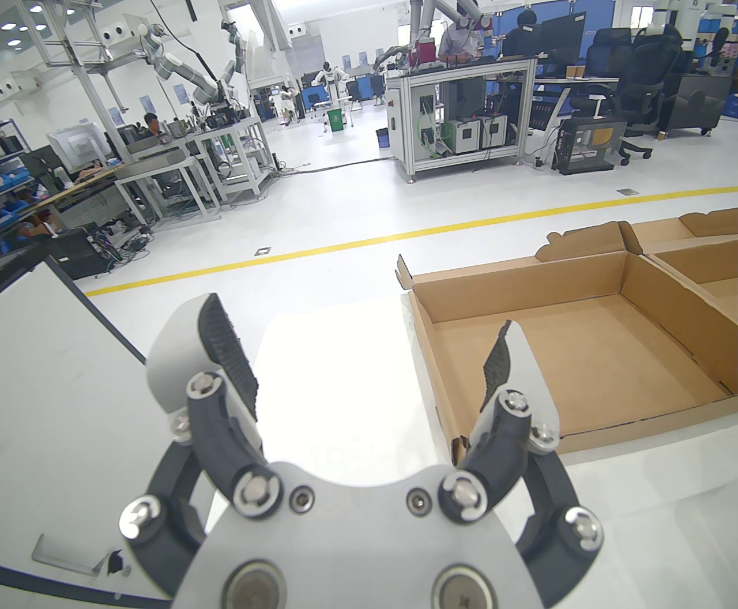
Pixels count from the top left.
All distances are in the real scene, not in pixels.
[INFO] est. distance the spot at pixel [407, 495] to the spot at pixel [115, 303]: 2.71 m.
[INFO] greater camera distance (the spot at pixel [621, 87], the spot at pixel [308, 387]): The spot at pixel [621, 87].
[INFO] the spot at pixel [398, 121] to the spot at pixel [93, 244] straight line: 3.09 m.
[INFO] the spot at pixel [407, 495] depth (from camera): 0.06 m.
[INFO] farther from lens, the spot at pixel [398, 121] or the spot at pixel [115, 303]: The spot at pixel [398, 121].
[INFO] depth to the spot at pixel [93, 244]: 2.34 m.
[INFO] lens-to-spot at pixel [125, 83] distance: 3.81 m.
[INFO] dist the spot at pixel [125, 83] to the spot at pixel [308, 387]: 6.04 m.
